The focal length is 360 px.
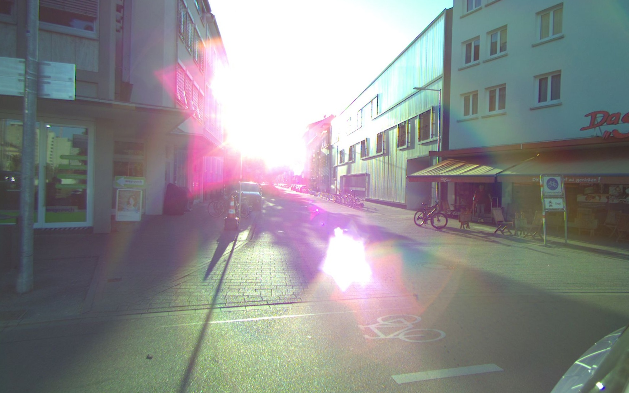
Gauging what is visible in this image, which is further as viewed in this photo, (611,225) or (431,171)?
(431,171)

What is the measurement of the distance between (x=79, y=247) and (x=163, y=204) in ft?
23.4

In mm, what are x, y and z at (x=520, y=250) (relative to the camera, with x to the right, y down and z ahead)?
(5382, 1367, 9610)

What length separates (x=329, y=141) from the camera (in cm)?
6236

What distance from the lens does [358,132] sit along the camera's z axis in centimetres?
4133

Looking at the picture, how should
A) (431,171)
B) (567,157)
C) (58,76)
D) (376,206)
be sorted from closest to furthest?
(58,76), (567,157), (431,171), (376,206)

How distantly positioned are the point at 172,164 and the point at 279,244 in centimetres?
910

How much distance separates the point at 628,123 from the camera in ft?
45.2

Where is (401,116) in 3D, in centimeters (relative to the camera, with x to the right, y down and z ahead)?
(678, -601, 2785)

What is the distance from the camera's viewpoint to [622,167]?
11.5m

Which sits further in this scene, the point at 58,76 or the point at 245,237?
the point at 245,237

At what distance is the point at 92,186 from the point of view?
9.40m

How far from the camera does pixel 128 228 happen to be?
994 cm

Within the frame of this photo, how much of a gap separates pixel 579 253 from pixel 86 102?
12479mm

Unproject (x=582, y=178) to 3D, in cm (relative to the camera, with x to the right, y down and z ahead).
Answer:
(880, -59, 1205)

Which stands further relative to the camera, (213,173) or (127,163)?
(213,173)

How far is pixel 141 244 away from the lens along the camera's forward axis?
8.31 m

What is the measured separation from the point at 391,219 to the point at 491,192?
7034 mm

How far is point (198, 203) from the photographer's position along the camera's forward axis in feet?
69.6

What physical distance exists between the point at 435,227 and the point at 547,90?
8130 millimetres

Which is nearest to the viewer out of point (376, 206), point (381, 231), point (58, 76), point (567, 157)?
point (58, 76)

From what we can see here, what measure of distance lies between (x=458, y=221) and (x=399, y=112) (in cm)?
1319

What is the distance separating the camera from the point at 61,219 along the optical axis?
9087 mm
